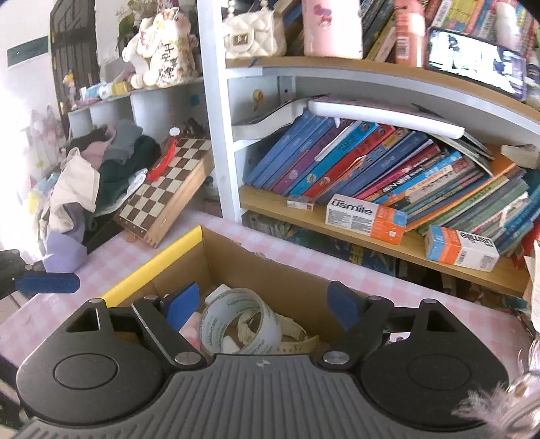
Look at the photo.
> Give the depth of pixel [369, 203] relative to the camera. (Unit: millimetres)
433 millimetres
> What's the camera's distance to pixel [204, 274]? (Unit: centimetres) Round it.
37 centimetres
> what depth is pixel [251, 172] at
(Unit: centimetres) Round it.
57 centimetres
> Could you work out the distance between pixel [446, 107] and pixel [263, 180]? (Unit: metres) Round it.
0.44 metres
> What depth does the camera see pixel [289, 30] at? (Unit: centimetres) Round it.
34 centimetres
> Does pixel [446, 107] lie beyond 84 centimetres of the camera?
Nope
